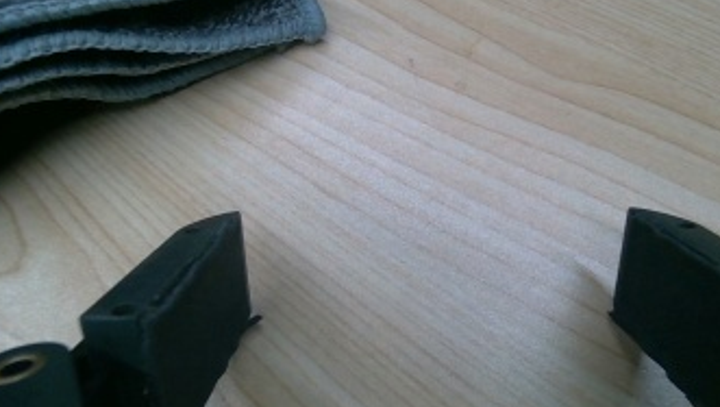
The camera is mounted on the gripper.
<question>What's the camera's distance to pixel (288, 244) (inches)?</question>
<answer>4.4 in</answer>
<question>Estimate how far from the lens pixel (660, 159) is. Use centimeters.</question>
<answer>11.6 cm</answer>
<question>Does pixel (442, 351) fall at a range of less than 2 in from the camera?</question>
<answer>no</answer>
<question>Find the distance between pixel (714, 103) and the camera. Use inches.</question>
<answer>4.8 in</answer>
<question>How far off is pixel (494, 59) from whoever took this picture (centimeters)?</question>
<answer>13.5 cm</answer>
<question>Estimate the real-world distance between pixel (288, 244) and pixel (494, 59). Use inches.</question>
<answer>3.1 in</answer>
